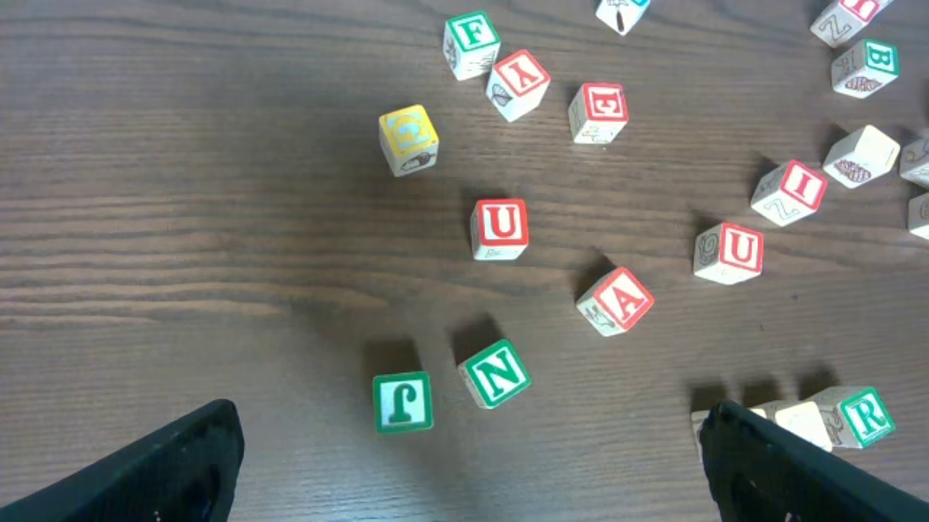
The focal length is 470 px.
depth from camera for the green block near (401,389)
I need it in cm. Digits only.
25.3
The yellow-faced cube near (408,131): how wide? I need it in cm. Digits only.
3.5
To grasp the green block near (401,389), what opening width is needed? I need it in cm. Digits only.
2.9
Estimate how far from the lens the yellow-faced cube near (408,131) is. I need it in cm. Digits only.
29.6
